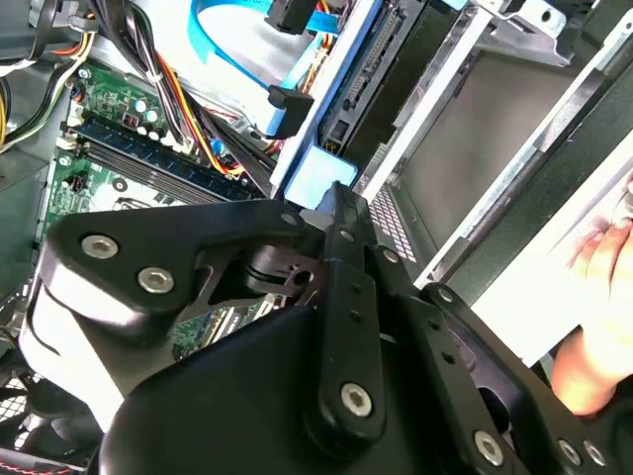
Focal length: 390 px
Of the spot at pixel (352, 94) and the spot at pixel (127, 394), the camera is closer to the spot at pixel (127, 394).
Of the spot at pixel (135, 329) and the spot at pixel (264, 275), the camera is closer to the spot at pixel (135, 329).
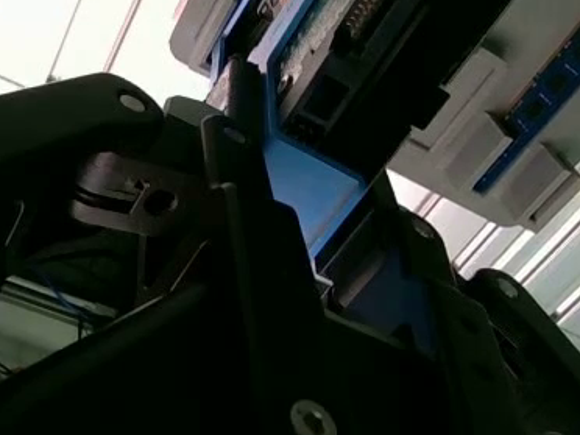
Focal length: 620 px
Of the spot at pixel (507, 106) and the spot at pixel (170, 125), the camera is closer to the spot at pixel (170, 125).
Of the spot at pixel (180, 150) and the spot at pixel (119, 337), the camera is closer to the spot at pixel (119, 337).
